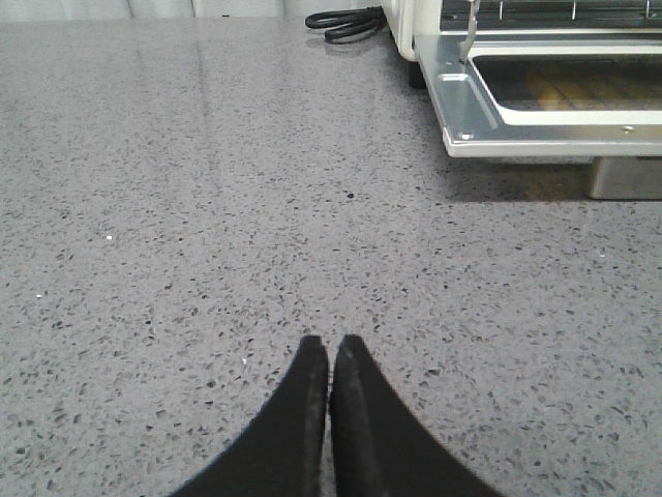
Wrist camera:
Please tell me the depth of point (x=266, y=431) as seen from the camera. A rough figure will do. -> 3in
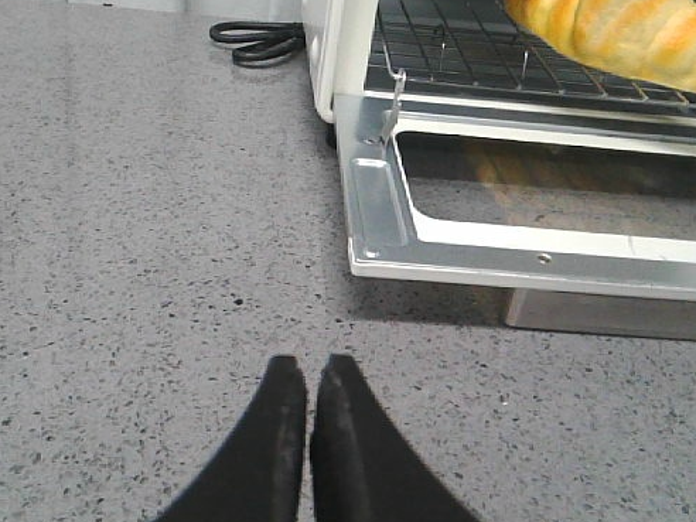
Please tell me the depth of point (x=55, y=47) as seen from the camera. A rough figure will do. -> 21in
